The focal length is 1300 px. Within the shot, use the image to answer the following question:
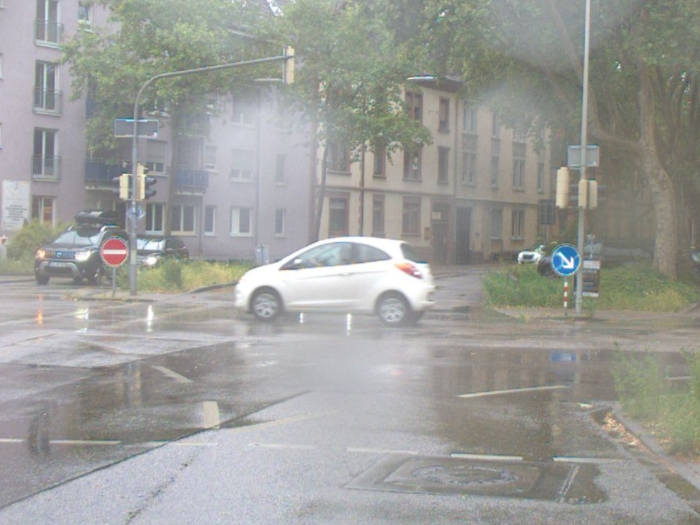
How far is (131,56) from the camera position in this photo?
173 ft

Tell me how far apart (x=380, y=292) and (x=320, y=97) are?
43.3 metres

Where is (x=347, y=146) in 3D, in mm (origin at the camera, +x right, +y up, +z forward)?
(-109, 5428, 63746)

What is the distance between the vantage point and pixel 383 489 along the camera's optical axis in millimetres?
7843

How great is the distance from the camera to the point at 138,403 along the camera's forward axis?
30120 millimetres

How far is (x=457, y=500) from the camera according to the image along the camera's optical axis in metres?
7.72

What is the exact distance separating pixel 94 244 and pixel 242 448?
2165 cm

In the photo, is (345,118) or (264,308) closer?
(264,308)

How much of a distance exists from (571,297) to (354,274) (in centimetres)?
1072

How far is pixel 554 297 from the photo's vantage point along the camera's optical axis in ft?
106

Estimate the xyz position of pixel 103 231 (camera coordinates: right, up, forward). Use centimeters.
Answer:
(-563, 67, 3010)

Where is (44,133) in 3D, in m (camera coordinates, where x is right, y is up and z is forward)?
(-13.11, 5.29, 56.71)

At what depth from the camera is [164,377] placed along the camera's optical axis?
98.8 ft

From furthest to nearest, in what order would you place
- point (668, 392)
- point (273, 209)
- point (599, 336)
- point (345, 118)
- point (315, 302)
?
point (273, 209), point (345, 118), point (599, 336), point (315, 302), point (668, 392)

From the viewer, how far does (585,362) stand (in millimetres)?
27395

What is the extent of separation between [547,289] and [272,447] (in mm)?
24144

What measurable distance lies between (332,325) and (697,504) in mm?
15442

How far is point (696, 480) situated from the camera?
8.80 m

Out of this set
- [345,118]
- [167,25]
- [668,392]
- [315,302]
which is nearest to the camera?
[668,392]

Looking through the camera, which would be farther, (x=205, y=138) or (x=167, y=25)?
(x=205, y=138)

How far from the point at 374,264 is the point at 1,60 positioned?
35865mm

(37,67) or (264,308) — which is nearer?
(264,308)

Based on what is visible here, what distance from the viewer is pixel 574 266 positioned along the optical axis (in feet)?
90.1
